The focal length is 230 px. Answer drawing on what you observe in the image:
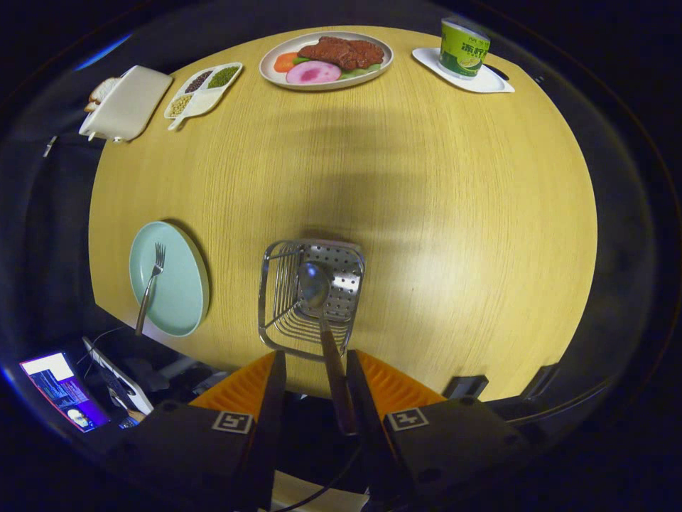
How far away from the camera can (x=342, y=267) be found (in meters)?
0.248

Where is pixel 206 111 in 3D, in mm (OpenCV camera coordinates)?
(-212, -283, 265)

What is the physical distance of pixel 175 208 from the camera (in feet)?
0.985

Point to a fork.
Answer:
(147, 294)

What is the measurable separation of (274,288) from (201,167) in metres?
0.241

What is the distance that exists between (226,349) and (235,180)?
28.9 cm

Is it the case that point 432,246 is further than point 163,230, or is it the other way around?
point 163,230

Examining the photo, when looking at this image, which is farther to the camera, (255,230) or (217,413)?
(255,230)

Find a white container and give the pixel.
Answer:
[127,105]

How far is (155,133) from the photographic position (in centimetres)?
29.9

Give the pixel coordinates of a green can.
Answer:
[463,46]

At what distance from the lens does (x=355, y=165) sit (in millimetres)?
249

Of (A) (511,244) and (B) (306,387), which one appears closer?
(A) (511,244)

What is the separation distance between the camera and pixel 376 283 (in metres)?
0.254

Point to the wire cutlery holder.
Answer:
(276, 288)

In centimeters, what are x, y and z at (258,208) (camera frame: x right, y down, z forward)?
(-10.3, -7.0, 27.5)

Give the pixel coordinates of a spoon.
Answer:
(315, 286)

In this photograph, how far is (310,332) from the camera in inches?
10.80

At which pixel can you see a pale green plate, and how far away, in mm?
(182, 302), 305 mm

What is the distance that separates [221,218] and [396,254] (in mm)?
233

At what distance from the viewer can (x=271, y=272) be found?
0.910 ft

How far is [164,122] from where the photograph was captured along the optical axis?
29.3 cm

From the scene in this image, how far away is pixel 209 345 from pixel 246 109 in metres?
0.435
